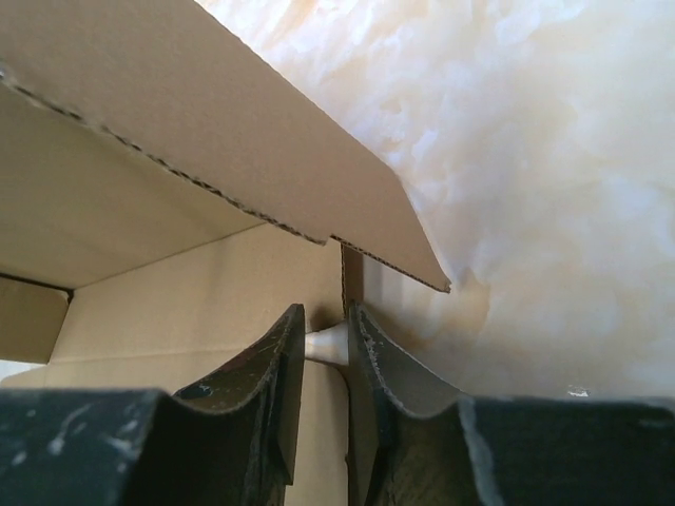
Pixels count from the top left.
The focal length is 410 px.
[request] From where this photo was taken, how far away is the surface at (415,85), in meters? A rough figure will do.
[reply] 0.17 meters
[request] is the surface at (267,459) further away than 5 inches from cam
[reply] no
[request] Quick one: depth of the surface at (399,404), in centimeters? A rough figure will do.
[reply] 7 centimeters
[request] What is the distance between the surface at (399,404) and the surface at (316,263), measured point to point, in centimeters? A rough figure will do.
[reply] 11 centimeters
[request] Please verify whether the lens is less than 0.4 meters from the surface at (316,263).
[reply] yes
